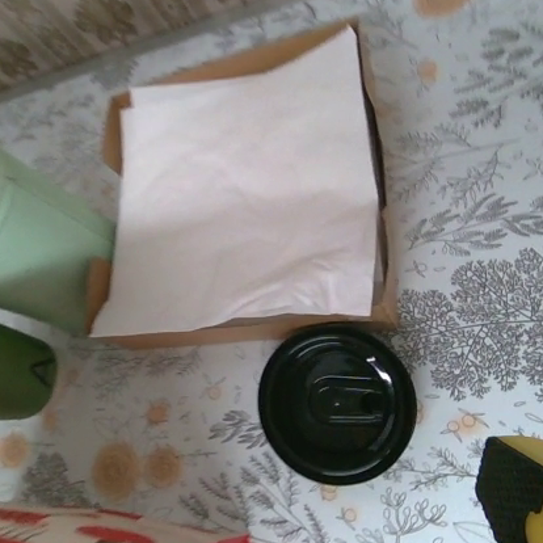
To drag the mint green cup away from the centre of the photo, which way should it be pulled, left or right? left
Tap the mint green cup on its side farthest from the flat black lid. Does it scoot left or right as the camera sees it? right
If someone wants the gripper to back off from the flat black lid, which way, left or right, should they move it in the camera's view? left
If y counts upward from the bottom of the image, does min(y of the mint green cup, y of the flat black lid) equal the y of the mint green cup? no
